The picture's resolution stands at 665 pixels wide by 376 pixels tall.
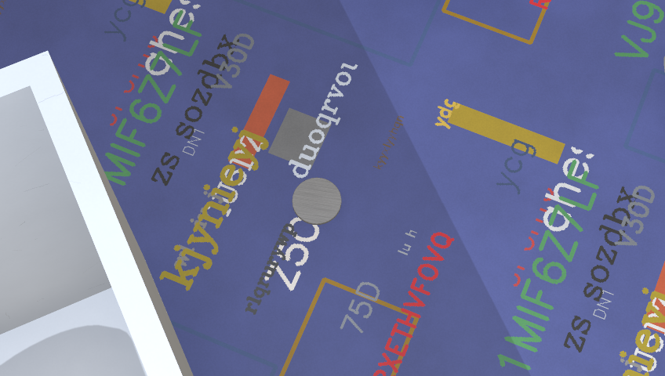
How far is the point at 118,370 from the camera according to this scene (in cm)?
60.3

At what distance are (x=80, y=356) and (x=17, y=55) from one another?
0.162 metres

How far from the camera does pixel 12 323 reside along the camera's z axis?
0.603 metres

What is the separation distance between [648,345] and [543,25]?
0.562ft

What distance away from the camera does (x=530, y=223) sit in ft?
2.067

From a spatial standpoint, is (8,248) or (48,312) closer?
(8,248)

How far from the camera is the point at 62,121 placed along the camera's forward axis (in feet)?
1.346

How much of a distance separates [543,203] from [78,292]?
226mm

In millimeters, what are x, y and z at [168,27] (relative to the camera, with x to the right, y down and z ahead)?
(-83, -82, 668)

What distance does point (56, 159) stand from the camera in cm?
47.0

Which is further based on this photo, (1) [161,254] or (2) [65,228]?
(1) [161,254]

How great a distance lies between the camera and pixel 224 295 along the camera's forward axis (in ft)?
2.028

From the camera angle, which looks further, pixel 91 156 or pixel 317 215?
pixel 317 215

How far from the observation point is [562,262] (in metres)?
0.623

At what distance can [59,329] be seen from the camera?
610mm

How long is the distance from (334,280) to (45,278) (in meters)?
0.136

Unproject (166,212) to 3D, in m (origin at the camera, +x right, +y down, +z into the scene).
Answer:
(-0.080, 0.012, 0.633)
